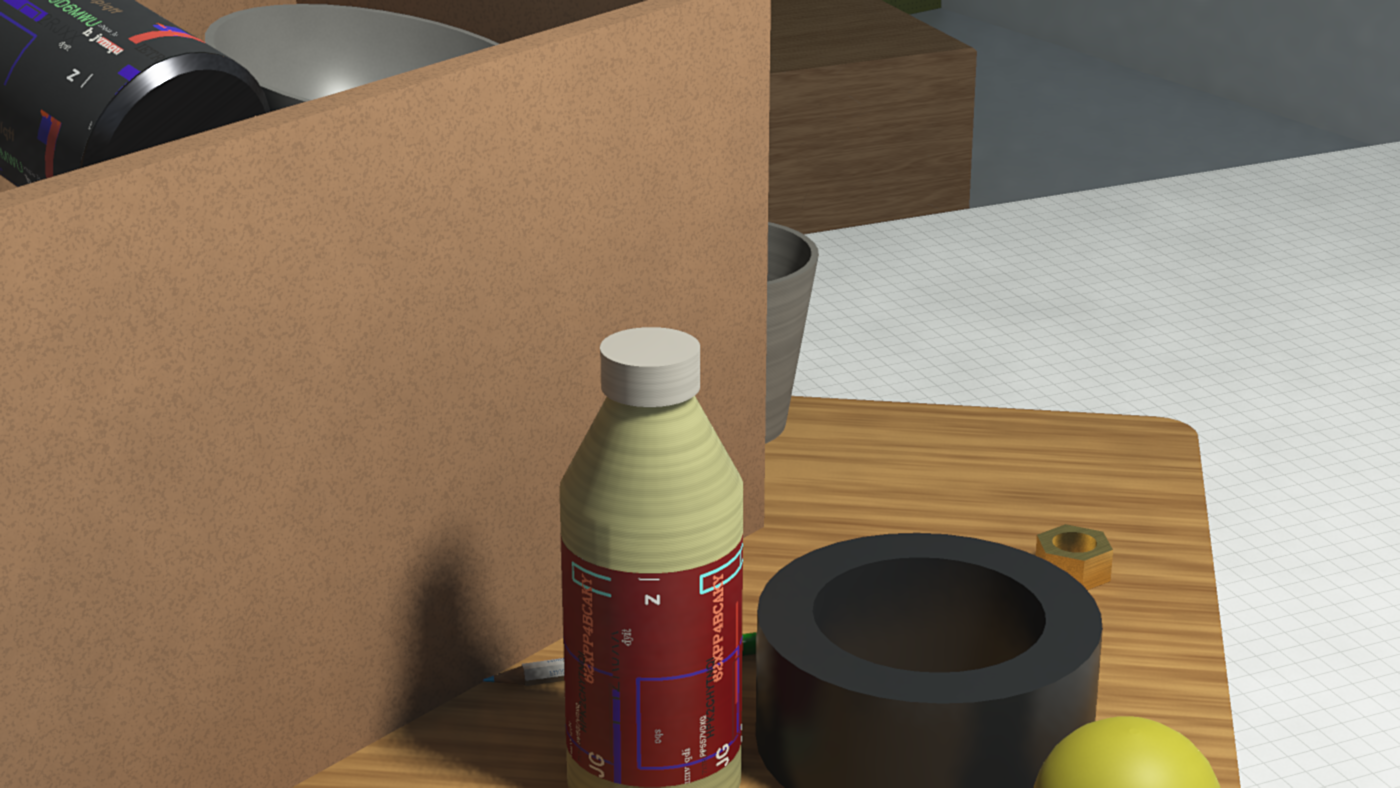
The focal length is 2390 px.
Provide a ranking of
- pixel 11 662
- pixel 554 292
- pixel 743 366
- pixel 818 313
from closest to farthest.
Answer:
pixel 11 662 < pixel 554 292 < pixel 743 366 < pixel 818 313

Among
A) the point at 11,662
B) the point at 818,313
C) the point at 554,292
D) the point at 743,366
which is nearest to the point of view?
the point at 11,662

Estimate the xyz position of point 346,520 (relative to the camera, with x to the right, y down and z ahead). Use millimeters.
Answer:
(-112, 40, 760)

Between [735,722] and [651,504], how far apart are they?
90 mm

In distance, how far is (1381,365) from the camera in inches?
42.72

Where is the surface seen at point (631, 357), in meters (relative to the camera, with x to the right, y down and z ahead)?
(-0.020, -0.011, 0.709)

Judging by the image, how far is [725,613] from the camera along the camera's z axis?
73.5cm

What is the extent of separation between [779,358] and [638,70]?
210 mm

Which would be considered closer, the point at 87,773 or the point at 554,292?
the point at 87,773

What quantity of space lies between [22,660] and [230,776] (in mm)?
99

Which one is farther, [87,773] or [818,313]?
[818,313]

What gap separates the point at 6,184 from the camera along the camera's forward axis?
92.4cm

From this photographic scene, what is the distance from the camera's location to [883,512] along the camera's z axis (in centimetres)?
95.2

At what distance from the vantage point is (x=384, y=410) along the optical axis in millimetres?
760

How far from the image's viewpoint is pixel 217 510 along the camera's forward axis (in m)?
0.717

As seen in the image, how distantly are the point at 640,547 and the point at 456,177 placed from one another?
0.136 metres

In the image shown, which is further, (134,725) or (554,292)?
(554,292)

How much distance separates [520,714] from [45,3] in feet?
0.930

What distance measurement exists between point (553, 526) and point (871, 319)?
1.093 feet

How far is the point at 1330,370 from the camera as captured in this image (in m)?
1.080

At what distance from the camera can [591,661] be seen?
0.737m

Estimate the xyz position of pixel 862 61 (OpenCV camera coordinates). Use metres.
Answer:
(0.206, -0.421, 3.032)

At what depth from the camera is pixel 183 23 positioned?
0.968 meters
